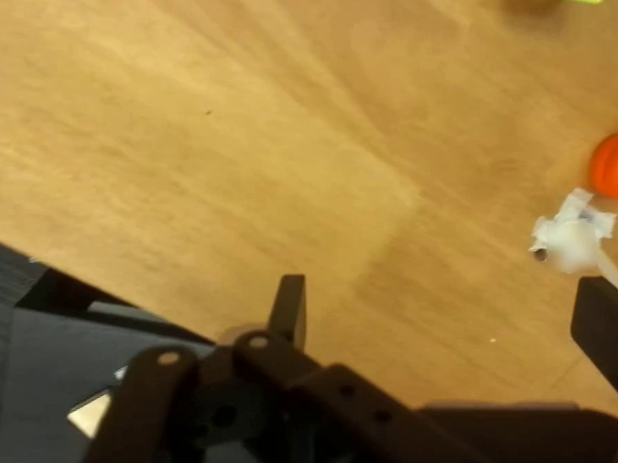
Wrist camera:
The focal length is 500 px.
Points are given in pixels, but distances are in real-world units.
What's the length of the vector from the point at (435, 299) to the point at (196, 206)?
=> 14.8 cm
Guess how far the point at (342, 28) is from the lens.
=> 23.6 cm
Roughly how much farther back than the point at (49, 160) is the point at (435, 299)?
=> 5.0 cm
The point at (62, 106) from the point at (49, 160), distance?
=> 2.7 cm
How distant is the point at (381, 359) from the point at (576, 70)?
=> 19.7 cm
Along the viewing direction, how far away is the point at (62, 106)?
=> 24.0 cm
